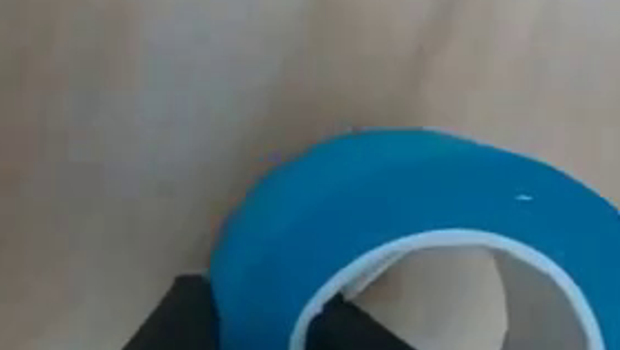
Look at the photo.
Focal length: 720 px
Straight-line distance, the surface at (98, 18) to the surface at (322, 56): 0.035 metres.
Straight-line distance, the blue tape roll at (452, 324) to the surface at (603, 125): 0.046 metres.
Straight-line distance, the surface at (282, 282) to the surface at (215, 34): 0.038 metres.
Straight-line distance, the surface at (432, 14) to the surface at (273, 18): 0.028 metres.
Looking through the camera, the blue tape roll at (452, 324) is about 0.136 metres away.
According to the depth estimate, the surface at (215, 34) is 0.104 metres from the camera.
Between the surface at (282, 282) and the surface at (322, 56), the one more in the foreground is the surface at (282, 282).
